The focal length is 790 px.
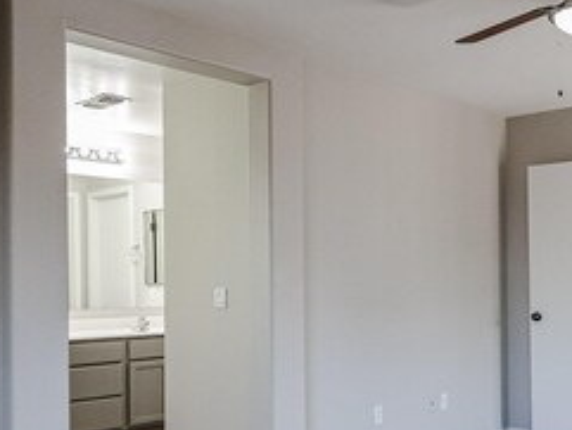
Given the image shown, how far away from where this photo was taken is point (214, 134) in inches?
194

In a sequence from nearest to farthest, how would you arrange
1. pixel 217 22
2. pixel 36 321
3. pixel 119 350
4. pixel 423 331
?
pixel 36 321 < pixel 217 22 < pixel 423 331 < pixel 119 350

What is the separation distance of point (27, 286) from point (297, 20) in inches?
67.7

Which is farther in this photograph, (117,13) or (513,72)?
(513,72)

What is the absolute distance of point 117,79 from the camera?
518 centimetres

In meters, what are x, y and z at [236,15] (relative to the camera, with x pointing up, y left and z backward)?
(0.94, 0.20, -3.95)

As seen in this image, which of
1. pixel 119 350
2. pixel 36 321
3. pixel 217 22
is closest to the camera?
pixel 36 321

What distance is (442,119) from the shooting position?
5.44 meters

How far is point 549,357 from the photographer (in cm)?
537

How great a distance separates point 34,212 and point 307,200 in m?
1.59

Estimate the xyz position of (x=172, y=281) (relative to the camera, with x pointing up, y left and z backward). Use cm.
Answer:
(-43, 68, -523)

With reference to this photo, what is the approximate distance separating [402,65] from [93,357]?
3.24 m

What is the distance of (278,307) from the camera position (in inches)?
168

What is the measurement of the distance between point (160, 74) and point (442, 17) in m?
1.97

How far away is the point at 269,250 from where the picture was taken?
14.0ft

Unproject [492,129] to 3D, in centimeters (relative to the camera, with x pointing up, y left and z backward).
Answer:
(65, -157, -584)

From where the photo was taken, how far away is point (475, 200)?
5645 millimetres

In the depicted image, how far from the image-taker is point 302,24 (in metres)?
4.03

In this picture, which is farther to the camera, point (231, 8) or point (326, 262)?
point (326, 262)

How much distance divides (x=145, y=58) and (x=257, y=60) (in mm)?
584

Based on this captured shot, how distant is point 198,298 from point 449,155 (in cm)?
197

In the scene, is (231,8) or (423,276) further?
(423,276)

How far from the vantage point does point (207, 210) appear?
16.2 ft
